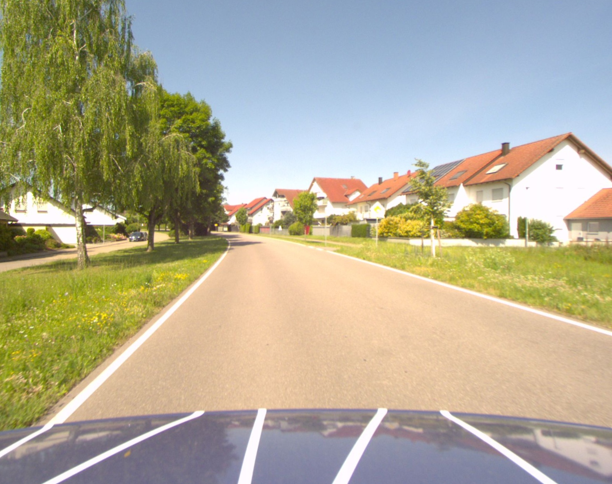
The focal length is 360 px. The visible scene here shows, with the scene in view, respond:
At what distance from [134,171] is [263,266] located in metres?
7.79

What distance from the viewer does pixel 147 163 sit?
1795cm

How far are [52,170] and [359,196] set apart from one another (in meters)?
62.9

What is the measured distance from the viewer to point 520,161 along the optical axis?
3792 cm

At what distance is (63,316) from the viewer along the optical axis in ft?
19.8

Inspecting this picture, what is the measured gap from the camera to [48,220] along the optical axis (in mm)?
43763

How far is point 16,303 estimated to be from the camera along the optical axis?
6221mm

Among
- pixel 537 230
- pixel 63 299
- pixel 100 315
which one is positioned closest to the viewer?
pixel 100 315

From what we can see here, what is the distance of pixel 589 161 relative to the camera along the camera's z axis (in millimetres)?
38148

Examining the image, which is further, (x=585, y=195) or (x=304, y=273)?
(x=585, y=195)

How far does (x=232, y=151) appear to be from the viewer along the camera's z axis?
29.6m

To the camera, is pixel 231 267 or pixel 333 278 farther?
pixel 231 267

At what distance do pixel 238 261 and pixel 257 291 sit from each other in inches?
327

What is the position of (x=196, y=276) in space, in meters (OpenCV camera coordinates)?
(-3.83, 1.18, 11.84)

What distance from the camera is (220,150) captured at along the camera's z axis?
94.0ft

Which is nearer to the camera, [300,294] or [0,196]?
[300,294]

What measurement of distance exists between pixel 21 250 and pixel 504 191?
45.4 metres

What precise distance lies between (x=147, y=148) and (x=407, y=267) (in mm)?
13394

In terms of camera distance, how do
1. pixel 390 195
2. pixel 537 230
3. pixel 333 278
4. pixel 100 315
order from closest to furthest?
pixel 100 315, pixel 333 278, pixel 537 230, pixel 390 195

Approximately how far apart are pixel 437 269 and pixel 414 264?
38.1 inches

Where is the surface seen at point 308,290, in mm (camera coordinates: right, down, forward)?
(-24, 1263, 9514)

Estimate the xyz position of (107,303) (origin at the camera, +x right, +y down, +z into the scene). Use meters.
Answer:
(-4.50, 1.39, 7.52)

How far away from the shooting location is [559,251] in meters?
27.6
